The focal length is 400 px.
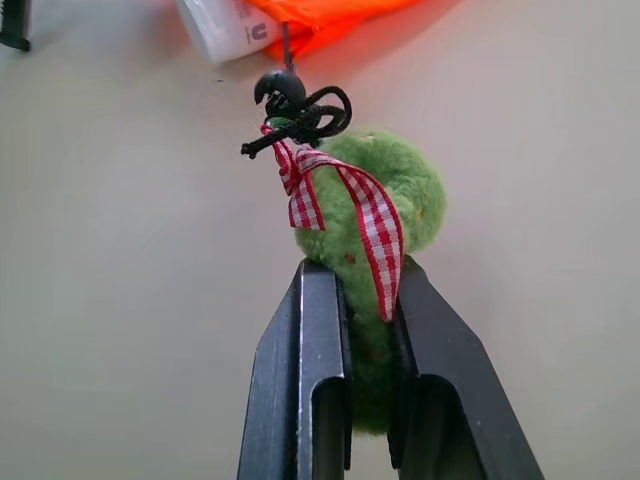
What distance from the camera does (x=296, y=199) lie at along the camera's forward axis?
8.5cm

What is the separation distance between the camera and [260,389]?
0.061 meters

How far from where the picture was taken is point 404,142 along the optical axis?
0.093m

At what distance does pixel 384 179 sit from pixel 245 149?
0.037 meters

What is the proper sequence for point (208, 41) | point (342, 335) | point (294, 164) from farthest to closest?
point (208, 41), point (294, 164), point (342, 335)

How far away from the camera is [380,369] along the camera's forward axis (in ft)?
0.226

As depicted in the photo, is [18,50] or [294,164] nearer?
[294,164]

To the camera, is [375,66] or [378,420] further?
[375,66]

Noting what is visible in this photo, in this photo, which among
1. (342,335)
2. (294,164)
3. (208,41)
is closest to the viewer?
(342,335)

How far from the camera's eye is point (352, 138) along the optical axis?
0.094 m

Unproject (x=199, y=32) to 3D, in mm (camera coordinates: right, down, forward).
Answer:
(-57, -102, 192)

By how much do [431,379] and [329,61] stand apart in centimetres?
18.3

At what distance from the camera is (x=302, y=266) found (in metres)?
0.080

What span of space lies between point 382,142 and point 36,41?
25.4 cm

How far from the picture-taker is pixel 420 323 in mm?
65

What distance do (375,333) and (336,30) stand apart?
183 millimetres

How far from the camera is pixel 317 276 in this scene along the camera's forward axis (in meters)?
0.076

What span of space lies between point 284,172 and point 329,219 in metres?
0.017

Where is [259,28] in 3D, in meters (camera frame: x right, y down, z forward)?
(-0.028, -0.105, 0.196)

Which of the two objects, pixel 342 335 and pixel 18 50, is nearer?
pixel 342 335

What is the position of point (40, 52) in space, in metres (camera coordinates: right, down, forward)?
(-0.163, -0.111, 0.231)

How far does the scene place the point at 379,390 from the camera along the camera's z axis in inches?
2.70
